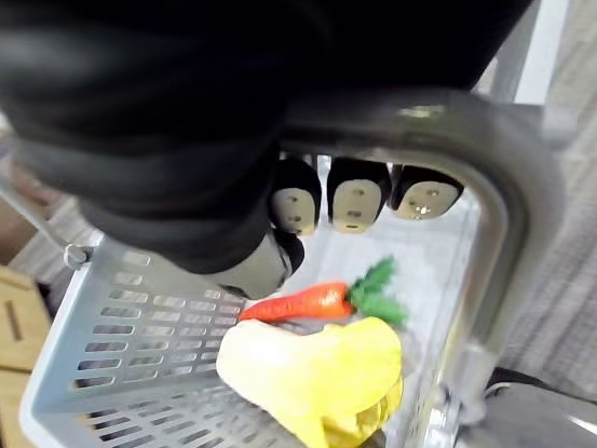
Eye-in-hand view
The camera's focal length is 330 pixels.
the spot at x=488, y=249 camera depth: 3 in
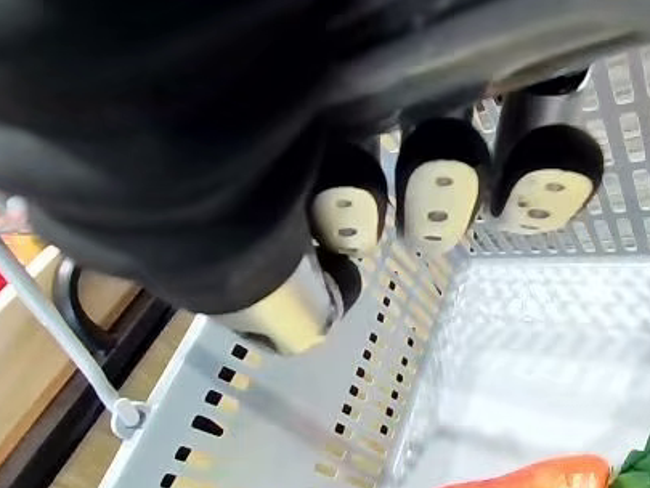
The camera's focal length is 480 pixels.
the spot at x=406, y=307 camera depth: 13 in
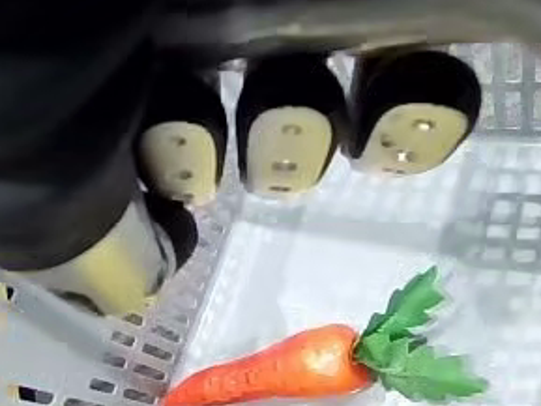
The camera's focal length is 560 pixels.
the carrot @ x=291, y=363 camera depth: 12 in
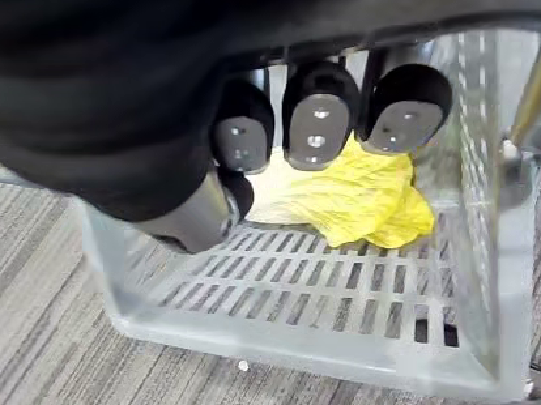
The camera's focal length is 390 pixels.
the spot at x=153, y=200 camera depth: 3 in
